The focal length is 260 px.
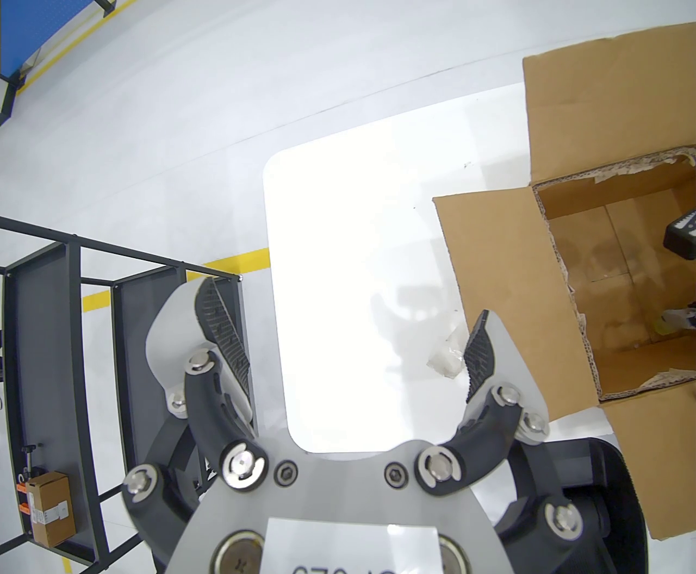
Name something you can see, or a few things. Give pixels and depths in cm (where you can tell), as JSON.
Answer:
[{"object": "small crumpled clear scrap", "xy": [446, 355]}, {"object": "small brown carton", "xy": [48, 507]}, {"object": "dark metal rack", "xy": [126, 326], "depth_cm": 100.0}]

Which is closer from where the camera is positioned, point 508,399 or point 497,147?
point 508,399

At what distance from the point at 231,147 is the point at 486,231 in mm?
1481

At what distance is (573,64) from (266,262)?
115.5 centimetres

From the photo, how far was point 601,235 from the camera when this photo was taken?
376mm

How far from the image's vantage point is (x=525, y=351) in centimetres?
23.4

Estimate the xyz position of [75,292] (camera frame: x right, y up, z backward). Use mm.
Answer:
(-633, -1, -592)

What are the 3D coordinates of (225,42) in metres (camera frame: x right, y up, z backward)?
(-0.672, 1.494, -1.452)

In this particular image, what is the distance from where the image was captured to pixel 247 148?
1.32 m

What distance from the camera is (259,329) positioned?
1.19 m

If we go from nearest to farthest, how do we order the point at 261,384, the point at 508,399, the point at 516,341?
the point at 508,399, the point at 516,341, the point at 261,384

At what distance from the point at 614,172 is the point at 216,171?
153.3 centimetres

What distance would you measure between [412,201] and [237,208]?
1.07 metres

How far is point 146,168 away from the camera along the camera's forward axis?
1492mm

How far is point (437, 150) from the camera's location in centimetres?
45.7

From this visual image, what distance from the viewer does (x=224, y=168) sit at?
133.7cm

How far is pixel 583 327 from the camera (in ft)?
0.82

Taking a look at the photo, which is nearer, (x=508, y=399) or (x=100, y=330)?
(x=508, y=399)
